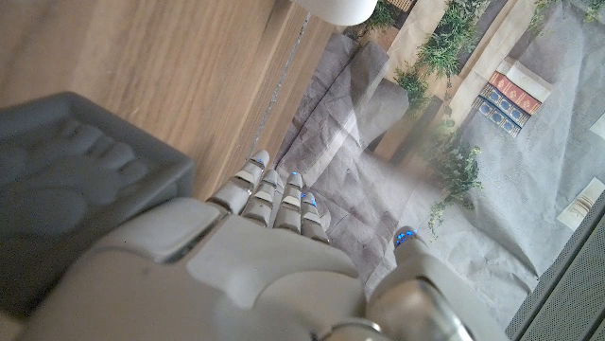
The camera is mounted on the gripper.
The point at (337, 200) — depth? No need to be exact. 0.60 m
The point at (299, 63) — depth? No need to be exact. 0.38 m
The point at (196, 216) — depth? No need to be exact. 0.07 m
